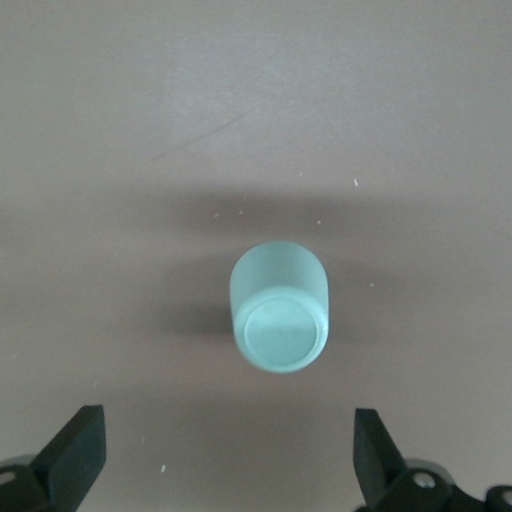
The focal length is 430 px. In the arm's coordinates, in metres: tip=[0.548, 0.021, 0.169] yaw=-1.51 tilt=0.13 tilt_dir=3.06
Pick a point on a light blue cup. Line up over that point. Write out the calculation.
Light blue cup: at (279, 306)
Where the gripper would land: (244, 327)
Offset right in the image ≈ 0.021 m
Offset up in the image ≈ 0.013 m
Image right, in the arm's axes = (cos(yaw), sin(yaw)) = (cos(-1.51), sin(-1.51)) = (0.061, -0.998)
Image up, in the arm's axes = (-sin(yaw), cos(yaw)) = (0.998, 0.061)
Move = offset right × image right + offset up × image up = 0.021 × (0.061, -0.998) + 0.013 × (0.998, 0.061) = (0.014, -0.020) m
Goal = tip + move = (0.548, 0.021) + (0.014, -0.020) = (0.562, 0.001) m
Length of the move = √(0.014² + (-0.020)²) = 0.024 m
Lined up already (within 0.02 m)? 0.024 ≥ 0.02, so no
